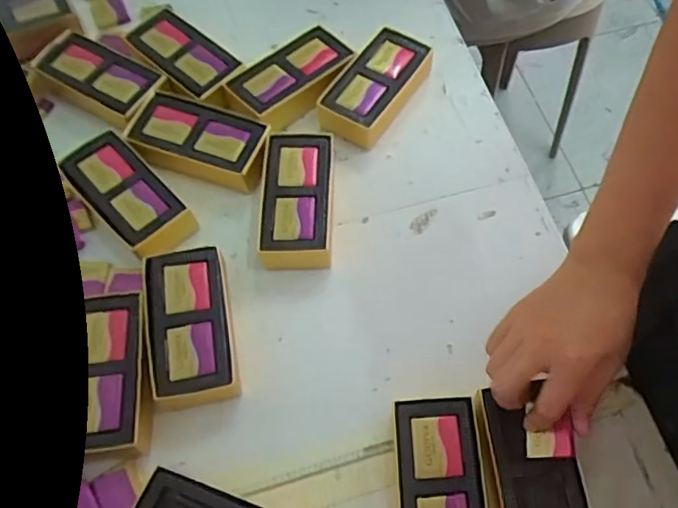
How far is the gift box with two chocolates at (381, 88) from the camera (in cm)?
53.3
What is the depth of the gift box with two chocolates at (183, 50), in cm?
54.4
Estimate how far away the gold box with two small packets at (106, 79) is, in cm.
53.3
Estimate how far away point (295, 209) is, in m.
0.466
